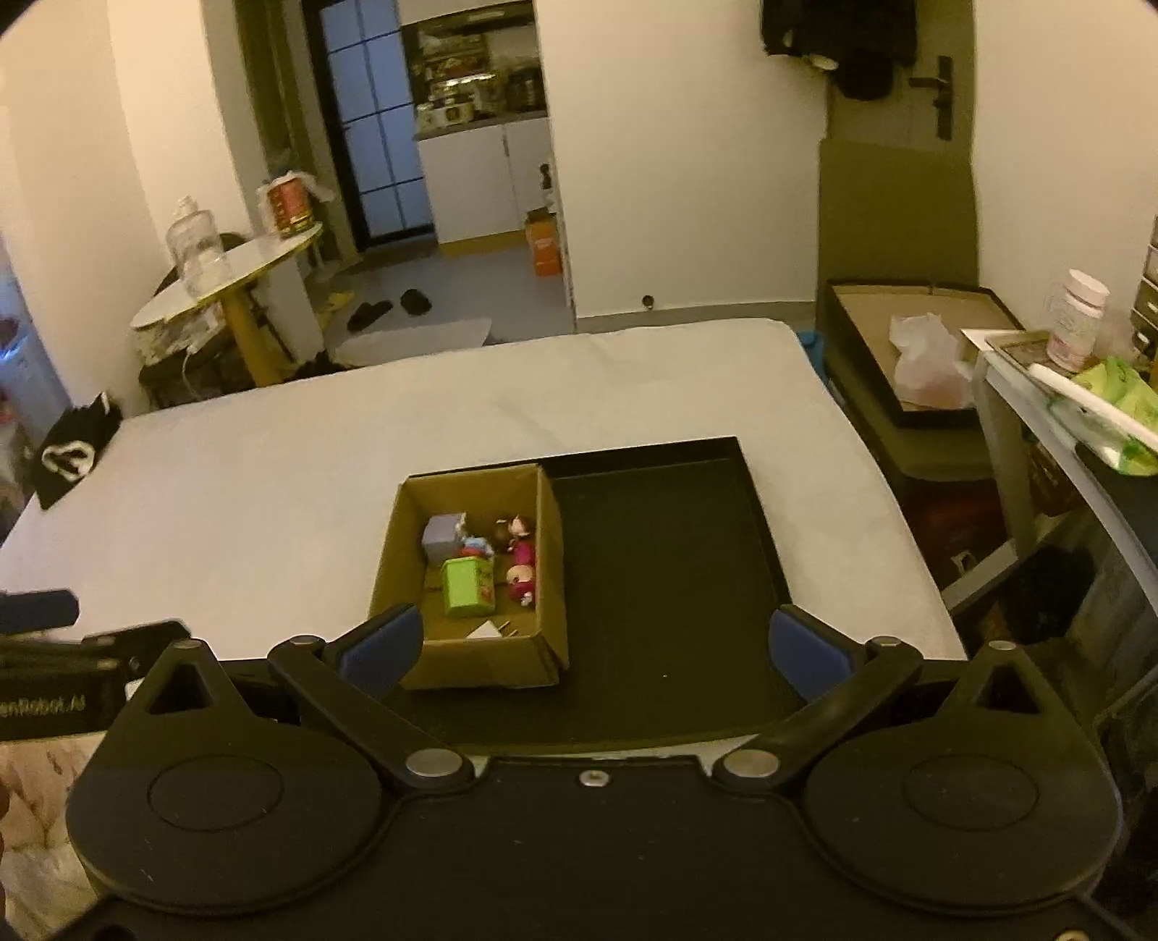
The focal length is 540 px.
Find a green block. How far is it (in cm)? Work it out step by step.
Pixel: (467, 587)
Opposite edges: (466, 556), (470, 617)
Apparent span = √((470 − 466)² + (617 − 556)²) = 61 px
Physical span ≈ 5.9 cm
Depth = focal length × physical span ÷ apparent span = 540 × 5.9 ÷ 61 = 52.2 cm
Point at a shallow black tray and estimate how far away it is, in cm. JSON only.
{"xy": [665, 565], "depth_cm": 54.4}
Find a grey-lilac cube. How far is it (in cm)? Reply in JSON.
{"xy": [443, 538], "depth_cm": 53.4}
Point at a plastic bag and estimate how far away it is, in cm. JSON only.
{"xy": [918, 355], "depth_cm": 69.5}
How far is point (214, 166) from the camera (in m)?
1.312
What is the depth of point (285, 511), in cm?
67.3
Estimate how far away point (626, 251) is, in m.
1.736
